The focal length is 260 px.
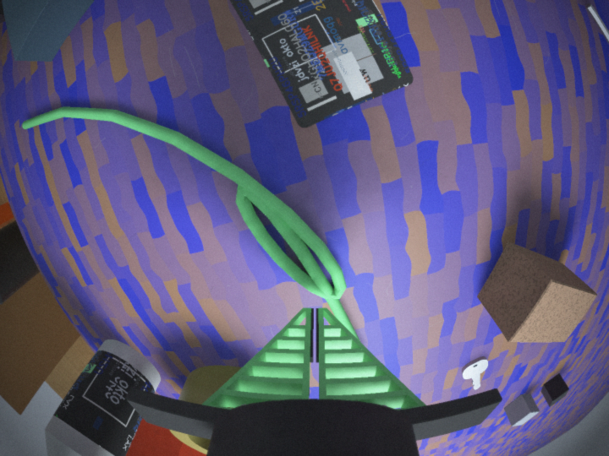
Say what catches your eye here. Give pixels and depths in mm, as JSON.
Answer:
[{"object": "card", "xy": [325, 53], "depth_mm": 90}, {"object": "box", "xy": [534, 296], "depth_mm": 89}, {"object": "bottle", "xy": [101, 404], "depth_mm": 119}, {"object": "key", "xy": [474, 371], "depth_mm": 163}, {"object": "block", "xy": [521, 409], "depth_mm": 183}]

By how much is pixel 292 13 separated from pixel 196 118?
2.44 inches

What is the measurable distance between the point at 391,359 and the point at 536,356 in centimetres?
17.6

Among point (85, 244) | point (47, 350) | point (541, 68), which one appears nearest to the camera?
point (541, 68)

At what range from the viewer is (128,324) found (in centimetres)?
16.2

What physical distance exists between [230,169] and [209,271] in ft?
0.197

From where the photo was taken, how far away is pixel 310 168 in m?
0.111

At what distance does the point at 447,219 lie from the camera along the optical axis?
0.117 metres

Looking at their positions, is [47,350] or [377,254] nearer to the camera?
[377,254]

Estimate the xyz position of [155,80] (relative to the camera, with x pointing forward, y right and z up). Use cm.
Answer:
(9.6, -7.0, 6.9)

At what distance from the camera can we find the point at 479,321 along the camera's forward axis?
144 mm

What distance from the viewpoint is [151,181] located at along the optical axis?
116 mm

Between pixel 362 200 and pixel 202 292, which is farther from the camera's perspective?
pixel 202 292

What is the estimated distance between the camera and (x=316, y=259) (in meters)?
0.129

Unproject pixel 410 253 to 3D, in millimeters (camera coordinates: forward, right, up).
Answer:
(125, 54, -13)

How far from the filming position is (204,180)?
0.378 ft

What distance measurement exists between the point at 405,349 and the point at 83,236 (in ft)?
0.754

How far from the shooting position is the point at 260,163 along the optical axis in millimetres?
111
